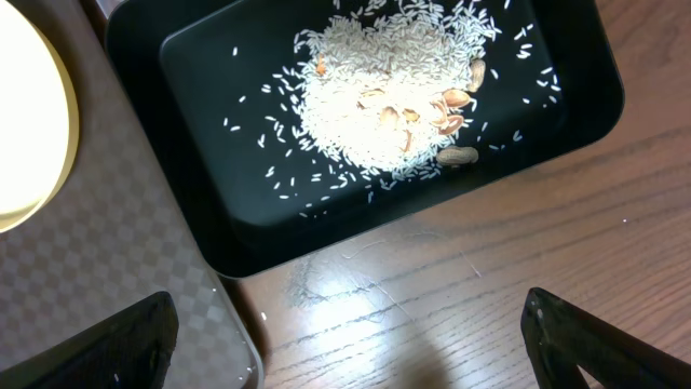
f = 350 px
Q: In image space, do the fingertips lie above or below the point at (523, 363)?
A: above
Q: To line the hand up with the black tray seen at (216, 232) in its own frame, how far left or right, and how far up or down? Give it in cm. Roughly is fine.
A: left 9 cm and down 6 cm
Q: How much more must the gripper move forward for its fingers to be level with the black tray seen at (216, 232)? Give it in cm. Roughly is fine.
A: about 14 cm
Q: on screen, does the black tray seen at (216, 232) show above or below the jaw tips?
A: above
